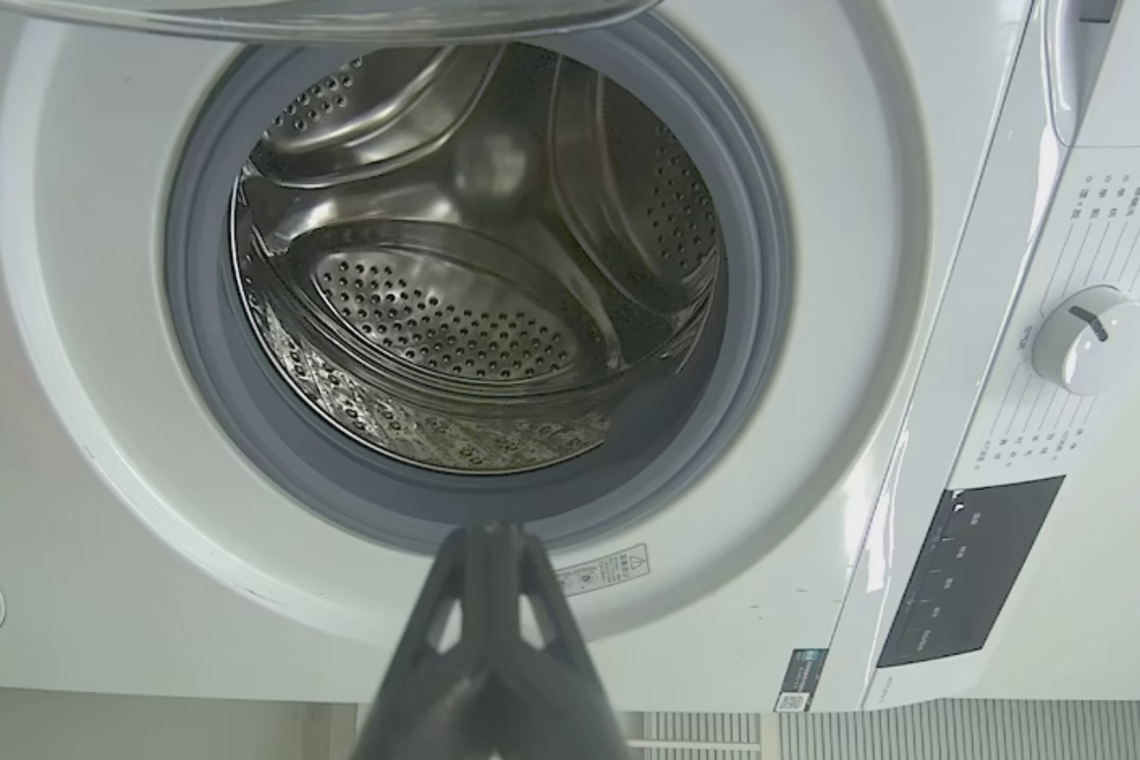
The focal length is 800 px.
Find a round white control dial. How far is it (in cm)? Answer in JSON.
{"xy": [1095, 340], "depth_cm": 41.4}
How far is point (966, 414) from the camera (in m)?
0.46
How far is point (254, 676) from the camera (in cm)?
59.8
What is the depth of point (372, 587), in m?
0.57
